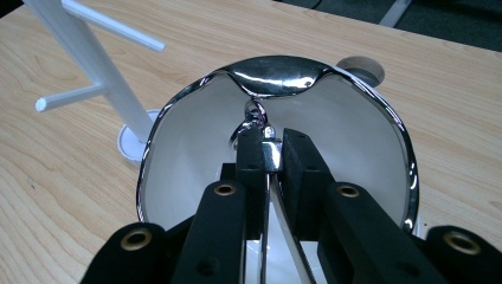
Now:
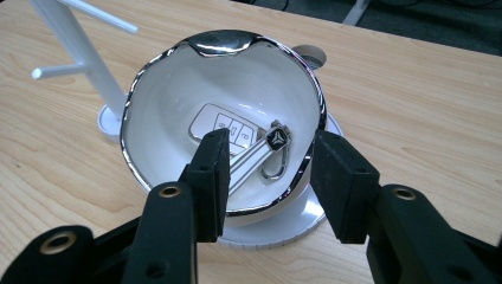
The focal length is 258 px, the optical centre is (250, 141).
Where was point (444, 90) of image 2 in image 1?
out of view
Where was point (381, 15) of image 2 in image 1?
[427, 11]
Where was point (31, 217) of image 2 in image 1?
[41, 251]
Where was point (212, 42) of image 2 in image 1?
[262, 75]
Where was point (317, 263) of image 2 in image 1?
out of view
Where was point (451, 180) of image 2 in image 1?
out of view
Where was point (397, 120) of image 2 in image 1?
[481, 161]
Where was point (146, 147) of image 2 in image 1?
[169, 198]
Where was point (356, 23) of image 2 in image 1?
[399, 20]
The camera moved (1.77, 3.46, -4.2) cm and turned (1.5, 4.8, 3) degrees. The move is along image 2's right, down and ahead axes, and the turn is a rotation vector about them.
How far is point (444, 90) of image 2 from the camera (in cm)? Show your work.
In image 1: out of view, so can't triangulate
Estimated depth: about 27.6 cm
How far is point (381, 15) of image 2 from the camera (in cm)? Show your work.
In image 1: (427, 11)
Lens distortion: small
Corrected for the turn = (427, 11) rotated by (-1.5, -4.8, -3) degrees = (389, 18)
Shift in x = 389 - 381 = 8 px, too small to triangulate
Estimated depth: about 140.4 cm
